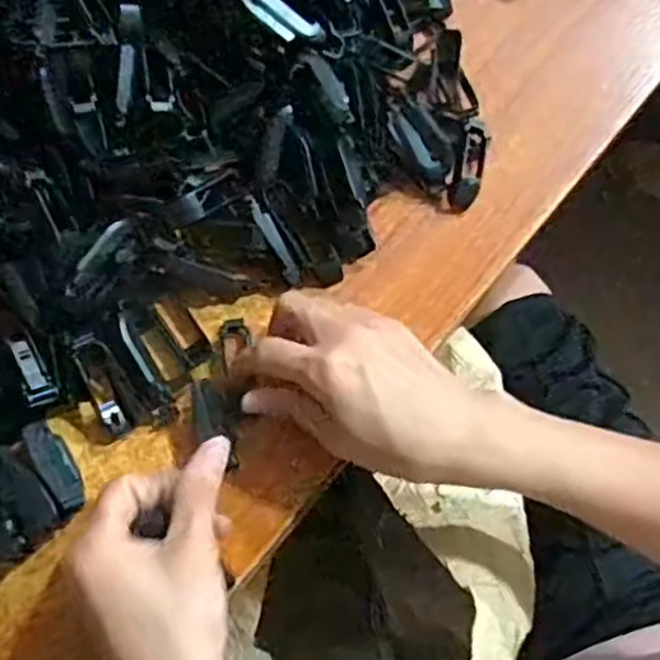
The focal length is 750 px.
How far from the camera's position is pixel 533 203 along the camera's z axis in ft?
1.453

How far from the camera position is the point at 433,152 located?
43.5 centimetres

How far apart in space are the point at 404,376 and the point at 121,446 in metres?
0.163

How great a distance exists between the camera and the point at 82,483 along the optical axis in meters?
0.403

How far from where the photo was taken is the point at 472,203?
1.448 feet

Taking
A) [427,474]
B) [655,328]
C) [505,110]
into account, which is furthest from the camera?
[655,328]

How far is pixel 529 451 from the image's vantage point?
0.349 metres

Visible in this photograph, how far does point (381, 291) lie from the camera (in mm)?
433

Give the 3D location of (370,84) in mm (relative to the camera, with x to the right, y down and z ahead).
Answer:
(24, -145, 430)

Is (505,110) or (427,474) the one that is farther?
(505,110)

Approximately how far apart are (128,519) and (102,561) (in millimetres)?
24

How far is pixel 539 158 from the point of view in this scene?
45.0 centimetres

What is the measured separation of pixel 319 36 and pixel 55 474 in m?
0.276

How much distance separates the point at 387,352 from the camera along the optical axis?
14.23 inches

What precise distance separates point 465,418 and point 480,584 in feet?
0.318

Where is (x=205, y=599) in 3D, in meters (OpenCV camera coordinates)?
(-0.050, 0.110, 0.319)

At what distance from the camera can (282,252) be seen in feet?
1.375

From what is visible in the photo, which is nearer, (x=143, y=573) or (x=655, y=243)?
(x=143, y=573)

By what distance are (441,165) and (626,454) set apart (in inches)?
7.59

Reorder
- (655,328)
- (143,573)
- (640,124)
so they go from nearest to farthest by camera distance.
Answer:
(143,573) < (640,124) < (655,328)

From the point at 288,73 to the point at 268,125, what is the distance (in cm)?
3.2

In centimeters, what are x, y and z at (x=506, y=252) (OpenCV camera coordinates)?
(10.5, -4.6, 43.5)

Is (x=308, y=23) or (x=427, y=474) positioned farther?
(x=308, y=23)
